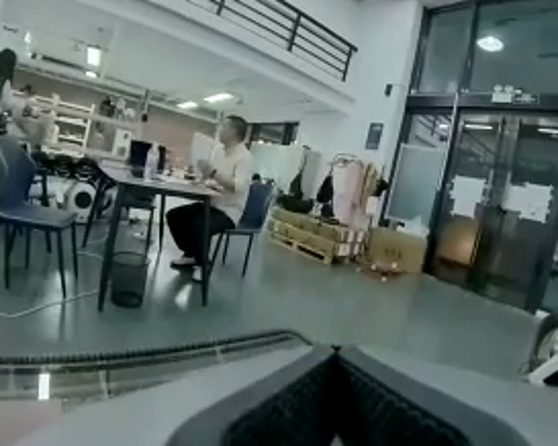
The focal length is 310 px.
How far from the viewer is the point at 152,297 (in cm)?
191.1

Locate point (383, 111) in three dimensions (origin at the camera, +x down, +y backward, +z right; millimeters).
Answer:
(-1787, -4543, 1642)

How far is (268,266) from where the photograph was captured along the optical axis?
3.123m

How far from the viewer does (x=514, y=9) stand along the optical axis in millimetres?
3071

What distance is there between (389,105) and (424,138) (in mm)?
775

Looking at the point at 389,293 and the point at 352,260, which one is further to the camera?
the point at 352,260

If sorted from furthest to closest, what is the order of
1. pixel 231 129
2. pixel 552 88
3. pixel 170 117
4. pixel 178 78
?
pixel 170 117, pixel 178 78, pixel 552 88, pixel 231 129

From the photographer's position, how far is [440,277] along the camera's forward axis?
391.0 cm

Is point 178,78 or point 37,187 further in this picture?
point 178,78

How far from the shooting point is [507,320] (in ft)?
8.573

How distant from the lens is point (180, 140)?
7.986 meters

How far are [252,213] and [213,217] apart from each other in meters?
0.415

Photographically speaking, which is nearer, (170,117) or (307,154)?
(307,154)

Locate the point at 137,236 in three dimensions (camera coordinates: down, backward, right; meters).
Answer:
(0.143, -3.034, -1.415)

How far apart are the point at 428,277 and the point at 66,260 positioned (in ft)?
13.483

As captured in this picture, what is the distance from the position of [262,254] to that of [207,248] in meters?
1.583

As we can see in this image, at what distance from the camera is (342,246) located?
3.682 m

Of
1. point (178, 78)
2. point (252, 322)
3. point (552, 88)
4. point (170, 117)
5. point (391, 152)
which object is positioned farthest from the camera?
point (170, 117)

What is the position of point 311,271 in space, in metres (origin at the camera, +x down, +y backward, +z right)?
(0.516, -3.267, 0.342)

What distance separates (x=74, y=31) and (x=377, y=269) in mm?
5303

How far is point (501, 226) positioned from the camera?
328.6 cm

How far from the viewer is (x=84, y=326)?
142.0cm

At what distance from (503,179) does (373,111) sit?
2.337 m
